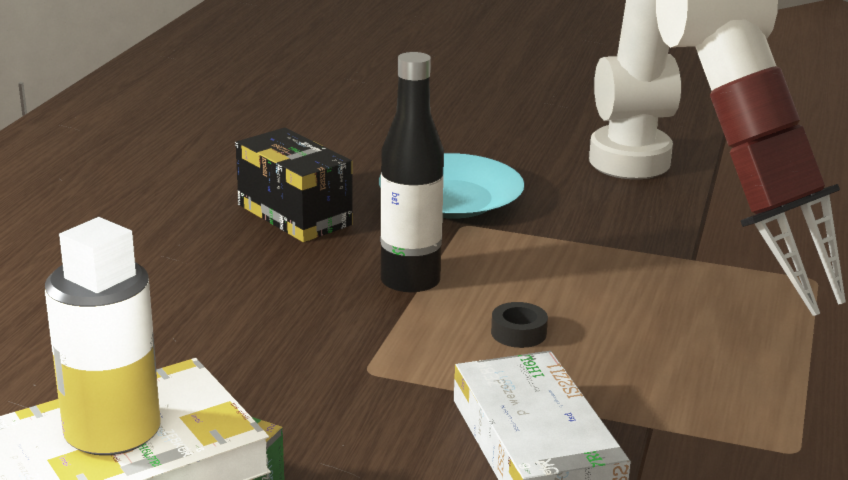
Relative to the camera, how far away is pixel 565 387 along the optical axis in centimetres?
109.3

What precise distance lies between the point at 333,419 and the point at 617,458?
0.245m

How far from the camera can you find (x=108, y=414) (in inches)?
34.60

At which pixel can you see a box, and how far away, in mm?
[294,183], 1380 mm

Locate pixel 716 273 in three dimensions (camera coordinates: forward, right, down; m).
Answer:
(1.356, 0.297, 0.034)

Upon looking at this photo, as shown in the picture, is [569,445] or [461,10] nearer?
[569,445]

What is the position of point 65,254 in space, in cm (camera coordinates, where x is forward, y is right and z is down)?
(85.4, -22.9, 0.9)

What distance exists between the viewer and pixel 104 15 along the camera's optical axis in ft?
11.321

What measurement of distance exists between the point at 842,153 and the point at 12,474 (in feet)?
10.299

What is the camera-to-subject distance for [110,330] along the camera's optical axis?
0.852 m

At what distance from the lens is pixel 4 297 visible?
128.4 centimetres

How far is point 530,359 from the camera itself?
3.709 ft

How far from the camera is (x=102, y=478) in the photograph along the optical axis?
875 millimetres

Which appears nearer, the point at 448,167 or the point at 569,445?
the point at 569,445

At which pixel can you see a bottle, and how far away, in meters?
(412, 184), 1.256 meters

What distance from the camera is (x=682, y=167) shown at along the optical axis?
1.597 metres

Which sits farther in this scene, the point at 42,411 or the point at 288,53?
the point at 288,53

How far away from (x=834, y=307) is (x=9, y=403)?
84.60 inches

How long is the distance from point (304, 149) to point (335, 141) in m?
0.222
